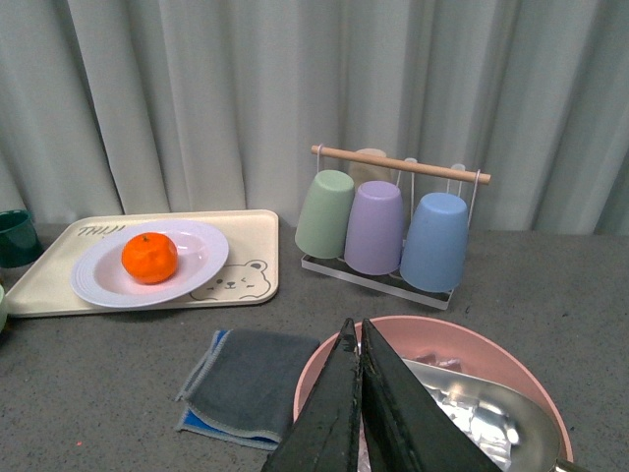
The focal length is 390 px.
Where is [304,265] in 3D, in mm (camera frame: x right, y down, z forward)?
(-17, 40, 627)

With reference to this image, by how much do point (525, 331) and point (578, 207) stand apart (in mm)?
345

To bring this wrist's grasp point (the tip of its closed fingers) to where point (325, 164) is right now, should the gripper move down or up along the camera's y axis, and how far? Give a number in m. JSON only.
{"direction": "up", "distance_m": 0.144}

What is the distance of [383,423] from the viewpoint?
73 mm

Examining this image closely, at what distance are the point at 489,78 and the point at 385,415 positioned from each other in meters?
0.673

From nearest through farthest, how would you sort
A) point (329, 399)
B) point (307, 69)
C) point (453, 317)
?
point (329, 399)
point (453, 317)
point (307, 69)

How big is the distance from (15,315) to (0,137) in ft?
1.123

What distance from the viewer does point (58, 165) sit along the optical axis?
0.683m

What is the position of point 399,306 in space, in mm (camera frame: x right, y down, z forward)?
(119, 92, 549)

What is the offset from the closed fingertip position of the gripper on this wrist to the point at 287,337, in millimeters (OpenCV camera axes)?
(-41, 94, 369)

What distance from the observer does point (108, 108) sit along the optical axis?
61.5 cm

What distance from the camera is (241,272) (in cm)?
61.1

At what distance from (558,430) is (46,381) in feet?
1.663

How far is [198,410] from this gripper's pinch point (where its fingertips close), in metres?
0.346

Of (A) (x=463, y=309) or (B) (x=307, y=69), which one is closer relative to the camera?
(A) (x=463, y=309)

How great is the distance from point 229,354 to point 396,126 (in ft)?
1.458

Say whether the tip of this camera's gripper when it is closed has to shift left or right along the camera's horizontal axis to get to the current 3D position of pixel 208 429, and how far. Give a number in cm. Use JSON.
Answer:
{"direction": "left", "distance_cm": 11.2}

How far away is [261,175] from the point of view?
2.362 feet

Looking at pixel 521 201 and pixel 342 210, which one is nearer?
pixel 342 210

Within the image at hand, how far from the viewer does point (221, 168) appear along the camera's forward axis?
701mm

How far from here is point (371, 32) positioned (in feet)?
1.965

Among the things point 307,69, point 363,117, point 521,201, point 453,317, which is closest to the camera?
point 453,317

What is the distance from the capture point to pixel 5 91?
622 millimetres

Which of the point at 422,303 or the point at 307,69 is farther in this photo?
the point at 307,69

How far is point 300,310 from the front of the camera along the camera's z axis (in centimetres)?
54.2

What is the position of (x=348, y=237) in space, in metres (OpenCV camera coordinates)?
(0.045, -0.005, 0.526)

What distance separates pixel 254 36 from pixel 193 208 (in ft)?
1.064
